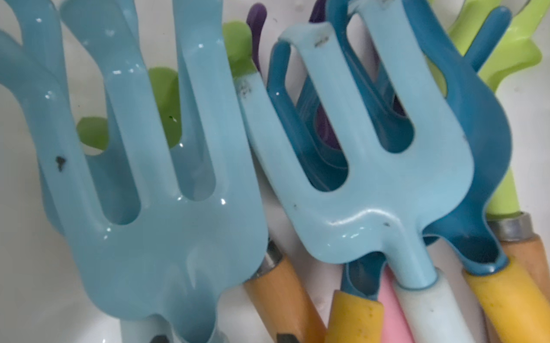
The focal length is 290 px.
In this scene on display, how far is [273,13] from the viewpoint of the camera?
0.143 m

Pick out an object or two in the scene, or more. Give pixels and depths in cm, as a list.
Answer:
- light blue hand rake [170, 250]: 9.1 cm
- dark blue rake [489, 134]: 12.2 cm
- smaller light blue rake [371, 179]: 10.8 cm
- wooden handle [282, 300]: 11.8 cm
- yellow handle [354, 341]: 10.7 cm

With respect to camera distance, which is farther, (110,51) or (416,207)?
(416,207)

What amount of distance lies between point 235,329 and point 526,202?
14.7 centimetres

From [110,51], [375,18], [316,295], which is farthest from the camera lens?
[316,295]

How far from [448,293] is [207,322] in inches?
3.44

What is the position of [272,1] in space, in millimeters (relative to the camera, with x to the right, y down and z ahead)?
(-3, -75, 143)

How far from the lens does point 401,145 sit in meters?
0.114

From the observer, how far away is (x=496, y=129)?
0.122 metres

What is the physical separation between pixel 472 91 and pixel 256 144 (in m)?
0.086

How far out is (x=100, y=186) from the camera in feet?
0.288

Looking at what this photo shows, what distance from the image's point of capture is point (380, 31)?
10.5cm

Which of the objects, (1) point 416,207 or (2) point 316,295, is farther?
(2) point 316,295

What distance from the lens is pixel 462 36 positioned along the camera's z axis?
0.146m

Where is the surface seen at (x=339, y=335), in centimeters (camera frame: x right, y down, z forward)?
(2.3, 5.6, 10.9)

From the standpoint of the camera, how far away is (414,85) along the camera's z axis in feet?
0.356

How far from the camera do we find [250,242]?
9.8 centimetres

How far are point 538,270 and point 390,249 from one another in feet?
0.228
